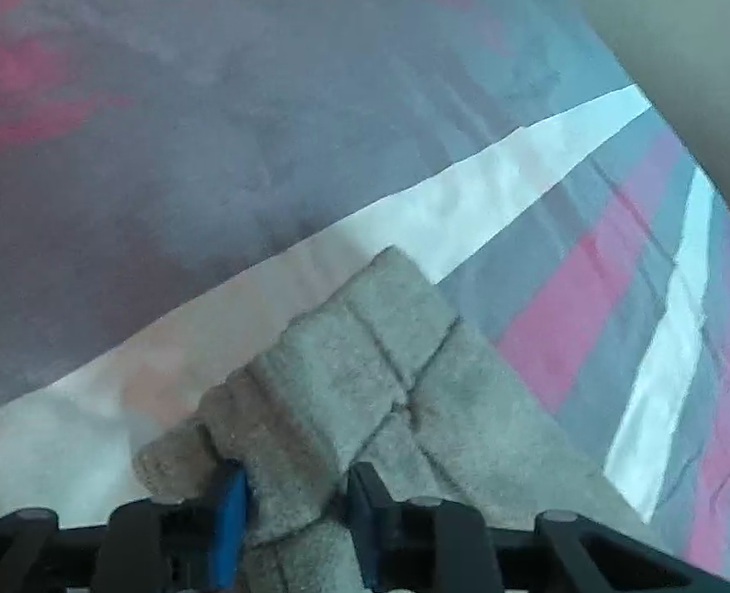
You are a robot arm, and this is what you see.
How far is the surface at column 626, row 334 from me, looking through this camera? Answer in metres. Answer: 0.423m
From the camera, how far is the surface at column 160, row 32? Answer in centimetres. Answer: 27.1cm
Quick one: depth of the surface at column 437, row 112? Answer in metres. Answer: 0.408m
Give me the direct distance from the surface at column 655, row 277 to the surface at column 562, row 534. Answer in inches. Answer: 19.5in
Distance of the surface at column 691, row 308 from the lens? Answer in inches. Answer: 21.6in
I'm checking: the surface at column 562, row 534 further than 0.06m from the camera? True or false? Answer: True
